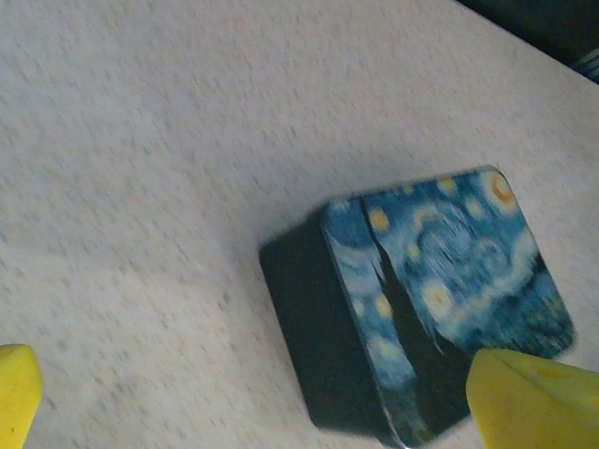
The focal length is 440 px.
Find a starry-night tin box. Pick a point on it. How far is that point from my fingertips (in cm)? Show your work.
Where the fingertips would meet: pixel (252, 370), depth ≈ 9.3 cm
Starry-night tin box: pixel (405, 278), depth ≈ 23.4 cm
Forward = object depth - fingertip depth = 23.4 - 9.3 = 14.1 cm
Right of the fingertips ≈ 8.4 cm
Down from the fingertips ≈ 0.3 cm
Total distance = √(forward² + right² + down²) = √(14.1² + 8.4² + 0.3²) = 16.4 cm
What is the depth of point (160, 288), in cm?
25.2
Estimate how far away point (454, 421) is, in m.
0.217
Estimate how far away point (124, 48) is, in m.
0.297
